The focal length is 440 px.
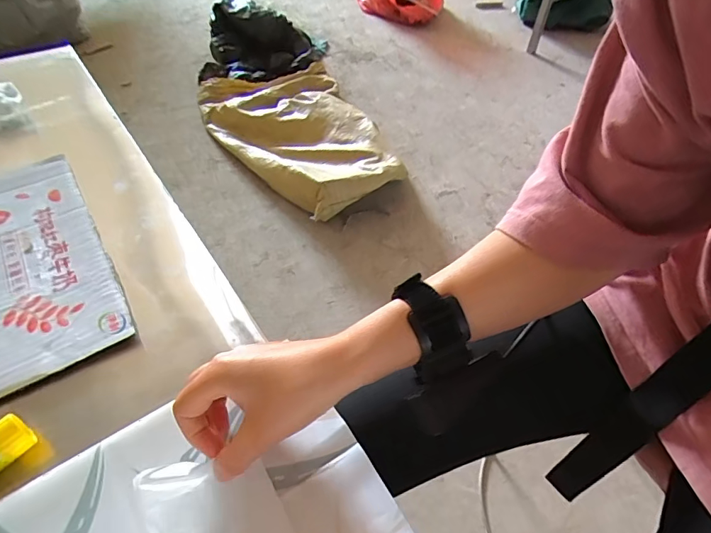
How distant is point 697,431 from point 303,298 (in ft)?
2.720

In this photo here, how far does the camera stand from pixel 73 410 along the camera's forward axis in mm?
366

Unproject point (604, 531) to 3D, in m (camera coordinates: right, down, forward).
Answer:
(0.419, 0.448, 0.749)

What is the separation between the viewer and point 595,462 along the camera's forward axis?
0.397 meters

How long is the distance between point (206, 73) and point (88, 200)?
4.500 feet

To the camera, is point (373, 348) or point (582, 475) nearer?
point (373, 348)

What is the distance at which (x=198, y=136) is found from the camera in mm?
1539

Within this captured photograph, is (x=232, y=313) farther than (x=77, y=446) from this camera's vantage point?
Yes

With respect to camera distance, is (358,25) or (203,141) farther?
(358,25)

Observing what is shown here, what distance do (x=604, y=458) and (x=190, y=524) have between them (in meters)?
0.339

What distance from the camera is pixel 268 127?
4.894 ft

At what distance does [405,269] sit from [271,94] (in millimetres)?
848

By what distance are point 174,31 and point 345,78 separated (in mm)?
786

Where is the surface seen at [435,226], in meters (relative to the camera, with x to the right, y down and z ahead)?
(0.233, -0.117, 1.282)

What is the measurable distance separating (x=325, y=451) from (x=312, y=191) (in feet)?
3.175

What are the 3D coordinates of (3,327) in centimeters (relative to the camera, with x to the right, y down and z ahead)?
(-32.7, 5.7, 40.8)

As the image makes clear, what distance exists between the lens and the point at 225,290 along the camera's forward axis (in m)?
0.455

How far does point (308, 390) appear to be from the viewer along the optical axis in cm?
27.1

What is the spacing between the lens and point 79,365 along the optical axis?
15.30 inches

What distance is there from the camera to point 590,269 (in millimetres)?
293

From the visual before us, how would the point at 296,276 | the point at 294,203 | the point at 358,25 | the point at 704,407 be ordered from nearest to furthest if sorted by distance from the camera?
the point at 704,407, the point at 296,276, the point at 294,203, the point at 358,25

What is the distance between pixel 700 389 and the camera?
312 millimetres

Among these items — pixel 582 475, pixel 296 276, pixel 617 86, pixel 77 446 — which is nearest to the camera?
pixel 617 86
